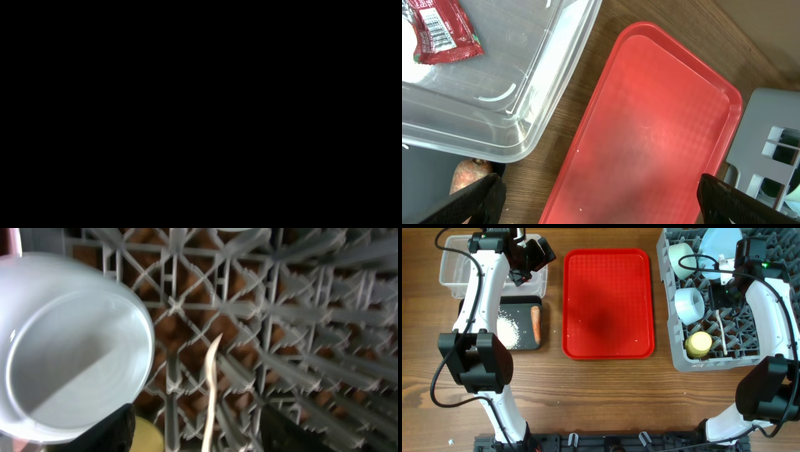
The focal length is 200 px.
How much left-right adjustment before the fingers are lined up with the red wrapper at pixel column 442, row 31? -> 13.9 cm left.
In the gripper's frame of reference, is the red wrapper at pixel column 442, row 31 up or down from the jaws' axis, and how much? -> 5.9 cm up.
How far ahead of the fingertips is the red wrapper at pixel column 442, row 31, measured along the gripper's pointing direction? -> 11.9 cm.
